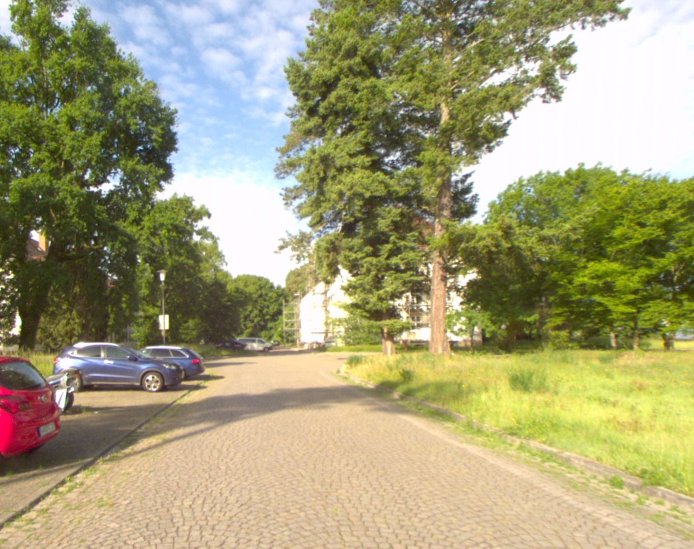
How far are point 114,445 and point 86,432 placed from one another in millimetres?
1502

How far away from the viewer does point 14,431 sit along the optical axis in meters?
5.27

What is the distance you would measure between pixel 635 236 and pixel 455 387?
24700mm

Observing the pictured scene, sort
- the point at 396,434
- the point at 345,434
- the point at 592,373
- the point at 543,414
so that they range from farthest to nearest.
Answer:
the point at 592,373
the point at 543,414
the point at 396,434
the point at 345,434

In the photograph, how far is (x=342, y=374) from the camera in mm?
23681

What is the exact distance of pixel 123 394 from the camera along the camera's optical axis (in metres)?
15.1

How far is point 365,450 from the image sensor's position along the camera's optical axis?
7.32 m

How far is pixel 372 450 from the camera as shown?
736 centimetres

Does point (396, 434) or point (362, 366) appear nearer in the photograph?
point (396, 434)

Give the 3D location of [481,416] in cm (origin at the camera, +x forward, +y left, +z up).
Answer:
(989, -242, -269)

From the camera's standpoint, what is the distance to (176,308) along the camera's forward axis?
2840 inches

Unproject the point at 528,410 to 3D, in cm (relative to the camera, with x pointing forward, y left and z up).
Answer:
(909, -296, -235)

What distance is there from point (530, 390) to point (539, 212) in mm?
42132

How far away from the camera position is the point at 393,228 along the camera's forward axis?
3055cm

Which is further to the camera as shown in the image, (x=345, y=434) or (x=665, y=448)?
(x=345, y=434)

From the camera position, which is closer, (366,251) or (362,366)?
(362,366)

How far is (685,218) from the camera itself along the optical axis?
34525 millimetres

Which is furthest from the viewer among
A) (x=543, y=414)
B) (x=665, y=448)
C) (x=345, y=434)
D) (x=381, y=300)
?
(x=381, y=300)

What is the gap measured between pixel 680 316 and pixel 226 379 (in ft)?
103

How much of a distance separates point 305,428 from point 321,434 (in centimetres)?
76

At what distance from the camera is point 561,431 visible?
7.93m

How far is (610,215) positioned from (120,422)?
109ft

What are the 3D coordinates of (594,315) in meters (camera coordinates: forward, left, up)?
(43.37, -18.37, -3.49)
